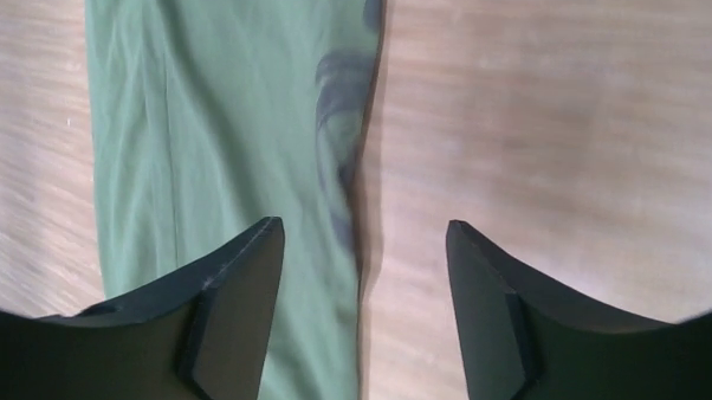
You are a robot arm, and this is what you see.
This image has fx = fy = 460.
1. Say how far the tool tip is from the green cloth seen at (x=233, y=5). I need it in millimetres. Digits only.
151
